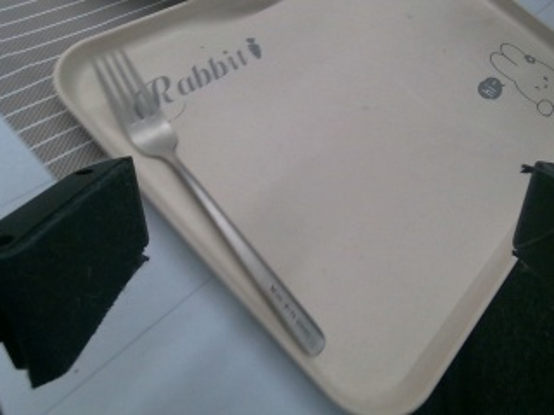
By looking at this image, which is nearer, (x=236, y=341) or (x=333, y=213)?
(x=236, y=341)

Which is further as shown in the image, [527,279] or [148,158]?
[527,279]

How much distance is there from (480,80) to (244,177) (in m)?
0.218

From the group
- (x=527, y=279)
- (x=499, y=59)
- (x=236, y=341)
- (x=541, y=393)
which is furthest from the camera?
(x=499, y=59)

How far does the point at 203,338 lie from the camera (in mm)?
176

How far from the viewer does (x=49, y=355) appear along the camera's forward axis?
65 millimetres

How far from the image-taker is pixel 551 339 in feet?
0.692

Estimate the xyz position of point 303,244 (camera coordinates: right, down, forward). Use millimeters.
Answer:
(15, 20, 203)

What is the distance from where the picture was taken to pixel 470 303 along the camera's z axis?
0.199 metres

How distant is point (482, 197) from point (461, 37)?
164 millimetres

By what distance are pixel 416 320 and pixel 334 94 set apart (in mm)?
156

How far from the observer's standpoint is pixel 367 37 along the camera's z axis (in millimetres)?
292

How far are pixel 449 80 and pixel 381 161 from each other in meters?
0.110

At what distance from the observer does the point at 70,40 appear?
9.64 inches

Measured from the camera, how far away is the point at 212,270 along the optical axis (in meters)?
0.192

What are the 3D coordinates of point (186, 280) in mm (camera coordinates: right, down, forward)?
(-44, 36, 188)

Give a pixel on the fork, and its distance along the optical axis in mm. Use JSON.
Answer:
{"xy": [206, 203], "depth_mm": 202}

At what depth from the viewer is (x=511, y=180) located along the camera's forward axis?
0.820ft
